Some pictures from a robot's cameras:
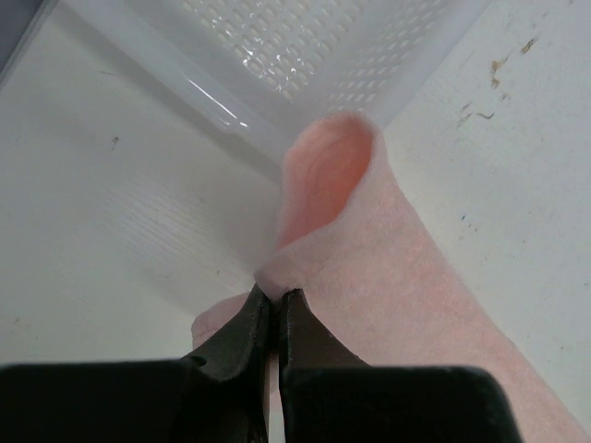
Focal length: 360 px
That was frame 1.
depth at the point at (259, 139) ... 28.4 centimetres
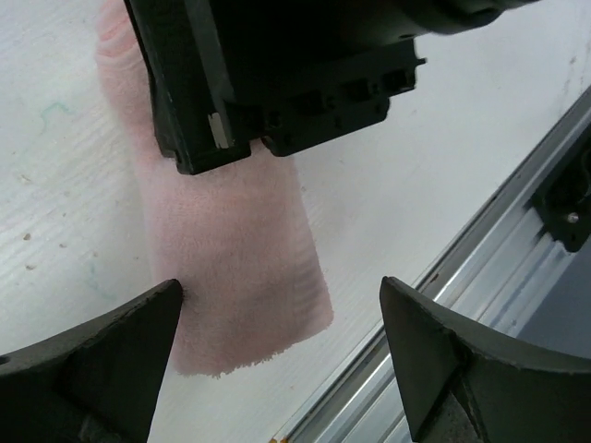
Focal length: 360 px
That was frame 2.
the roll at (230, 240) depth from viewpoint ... 15.7 centimetres
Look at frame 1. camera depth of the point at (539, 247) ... 34.0 centimetres
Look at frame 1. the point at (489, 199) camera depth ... 32.3 centimetres
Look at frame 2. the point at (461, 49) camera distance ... 27.7 centimetres
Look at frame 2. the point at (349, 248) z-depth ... 24.8 centimetres
